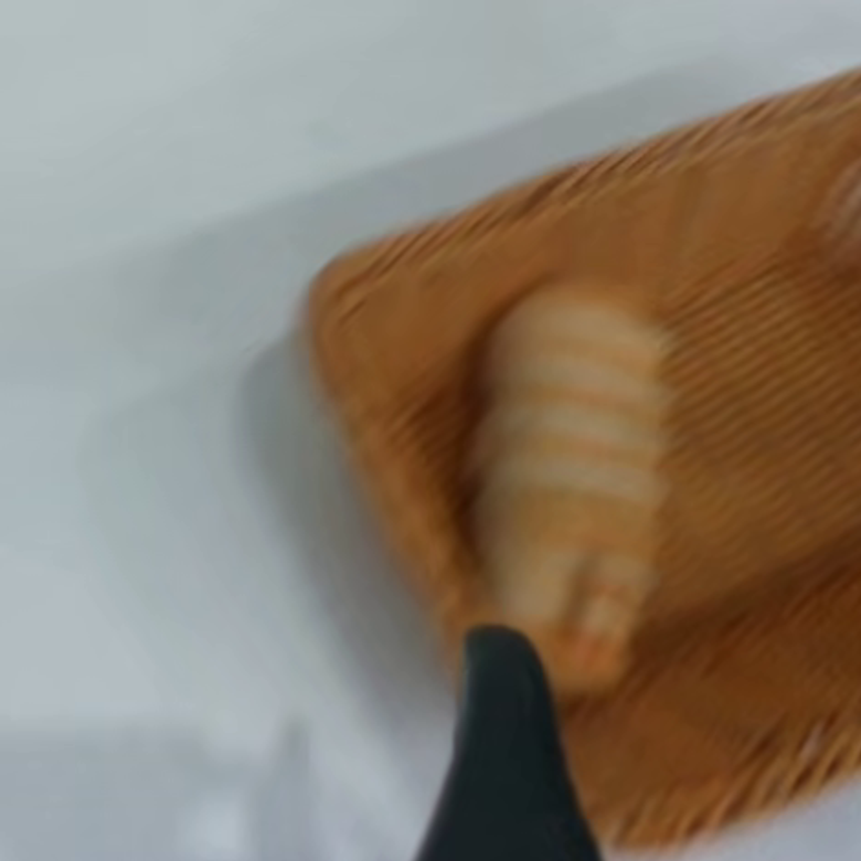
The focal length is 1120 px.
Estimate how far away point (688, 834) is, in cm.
31.1
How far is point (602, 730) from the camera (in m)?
0.355
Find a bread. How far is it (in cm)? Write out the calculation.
Position in the image: (571, 467)
Edge pixels: (476, 483), (666, 494)
Apparent size = √((666 − 476)² + (494 − 483)²) = 190 px
True size ≈ 6.5 cm
Depth = focal length × true size ÷ apparent size = 1120 × 6.5 ÷ 190 = 38.3 cm
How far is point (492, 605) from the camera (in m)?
0.369
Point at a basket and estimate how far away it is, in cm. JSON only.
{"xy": [766, 547], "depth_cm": 42.6}
